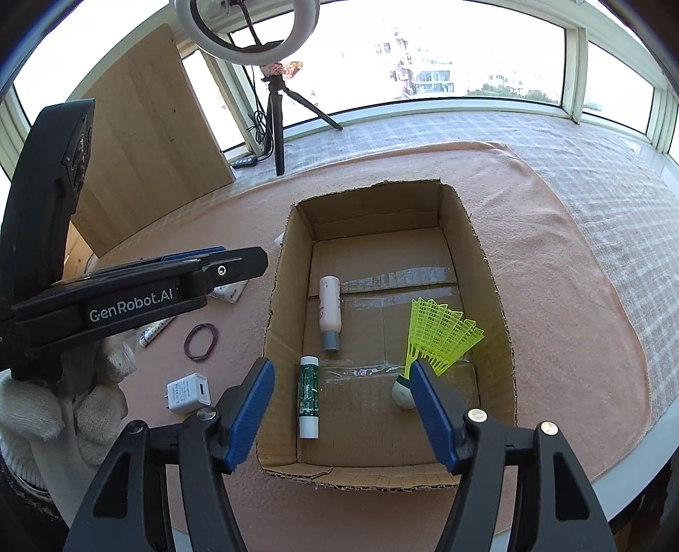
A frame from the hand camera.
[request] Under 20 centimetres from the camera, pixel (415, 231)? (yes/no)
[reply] no
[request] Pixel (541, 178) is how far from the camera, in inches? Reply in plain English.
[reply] Pixel (541, 178) has a depth from the camera of 11.1 inches.
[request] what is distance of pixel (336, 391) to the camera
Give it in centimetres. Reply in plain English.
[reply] Along the camera's viewing axis, pixel (336, 391) is 21.2 centimetres out.
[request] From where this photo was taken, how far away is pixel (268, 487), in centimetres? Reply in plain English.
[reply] Seen from the camera, pixel (268, 487) lies at a depth of 18.1 centimetres.
